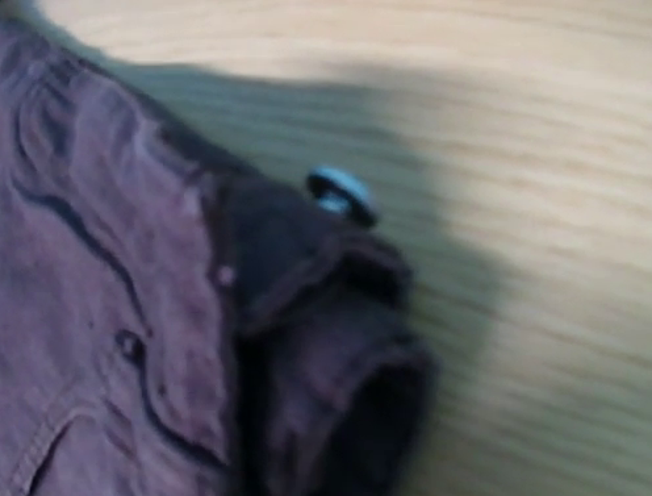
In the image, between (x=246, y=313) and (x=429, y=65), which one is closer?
(x=246, y=313)

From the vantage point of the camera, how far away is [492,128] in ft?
0.35

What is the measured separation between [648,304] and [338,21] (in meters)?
0.10

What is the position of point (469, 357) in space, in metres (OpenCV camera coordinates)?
(0.027, 0.021, 0.102)

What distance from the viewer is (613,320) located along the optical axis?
8.8 cm

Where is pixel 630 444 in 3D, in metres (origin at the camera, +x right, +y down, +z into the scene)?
(0.054, 0.034, 0.082)

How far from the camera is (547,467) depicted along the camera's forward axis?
0.293ft

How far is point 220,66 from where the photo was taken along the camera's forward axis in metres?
0.15

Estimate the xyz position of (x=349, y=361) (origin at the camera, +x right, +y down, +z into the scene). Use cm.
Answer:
(0.4, 1.8, 8.7)

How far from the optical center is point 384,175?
0.388 ft

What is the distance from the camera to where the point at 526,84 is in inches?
4.08

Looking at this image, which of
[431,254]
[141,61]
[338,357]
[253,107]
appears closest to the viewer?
[338,357]

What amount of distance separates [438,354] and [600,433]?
0.116 ft

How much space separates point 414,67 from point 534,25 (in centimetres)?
2.9

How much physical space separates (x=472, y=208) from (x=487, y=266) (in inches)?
0.47

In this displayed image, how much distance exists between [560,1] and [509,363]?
0.250 feet

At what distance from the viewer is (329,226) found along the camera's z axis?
9.7 centimetres

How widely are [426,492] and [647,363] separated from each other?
50mm

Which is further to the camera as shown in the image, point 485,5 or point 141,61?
point 141,61

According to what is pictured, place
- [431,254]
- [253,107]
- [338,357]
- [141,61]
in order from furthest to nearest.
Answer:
[141,61] > [253,107] > [431,254] > [338,357]

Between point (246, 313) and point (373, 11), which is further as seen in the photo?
point (373, 11)

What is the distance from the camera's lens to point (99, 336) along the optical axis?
14.3 cm

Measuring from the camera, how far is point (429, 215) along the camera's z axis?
0.11 meters
